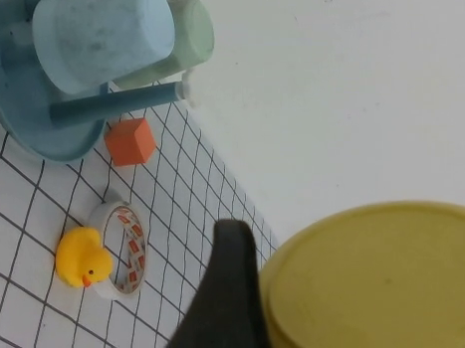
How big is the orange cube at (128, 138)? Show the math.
True span ≈ 4.6 cm
Opposite edges: (122, 120), (138, 163)
Apparent span = √((138 − 122)² + (163 − 120)²) = 46 px
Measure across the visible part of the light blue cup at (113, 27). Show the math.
True span ≈ 9.6 cm
Opposite edges: (37, 53), (169, 9)
Apparent span = √((169 − 37)² + (53 − 9)²) = 139 px
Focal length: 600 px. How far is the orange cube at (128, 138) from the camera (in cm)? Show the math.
Distance = focal length × true span ÷ apparent span = 600 × 4.6 ÷ 46 = 60.0 cm
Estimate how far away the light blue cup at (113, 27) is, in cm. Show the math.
Distance = focal length × true span ÷ apparent span = 600 × 9.6 ÷ 139 = 41.4 cm
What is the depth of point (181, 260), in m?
0.68
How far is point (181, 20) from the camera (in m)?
0.47
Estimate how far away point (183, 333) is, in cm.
7.9
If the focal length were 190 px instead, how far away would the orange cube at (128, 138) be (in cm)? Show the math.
Distance = focal length × true span ÷ apparent span = 190 × 4.6 ÷ 46 = 19.0 cm
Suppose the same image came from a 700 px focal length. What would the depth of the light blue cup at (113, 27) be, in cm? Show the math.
Distance = focal length × true span ÷ apparent span = 700 × 9.6 ÷ 139 = 48.3 cm
